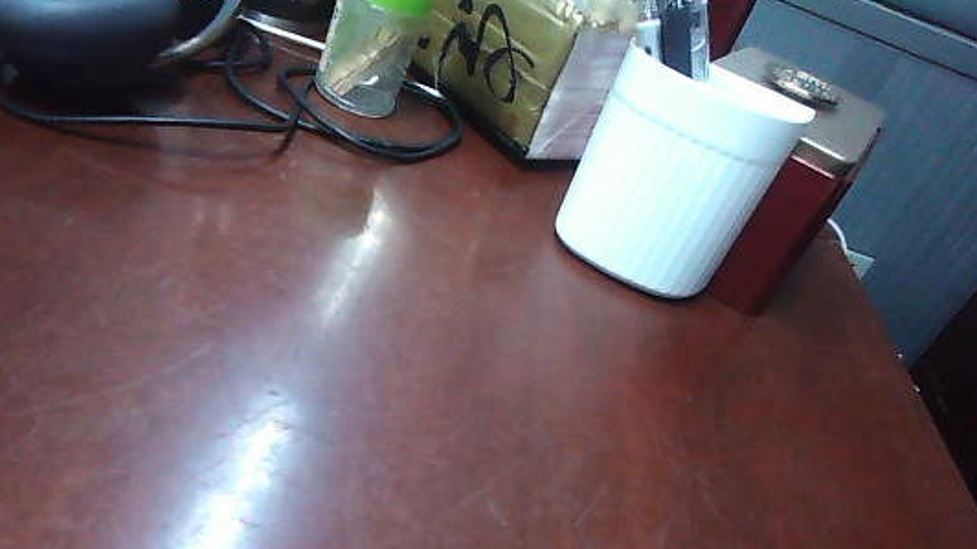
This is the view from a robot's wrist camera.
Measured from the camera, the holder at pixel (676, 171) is 38 cm away.
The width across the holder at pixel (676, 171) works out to 9 cm.
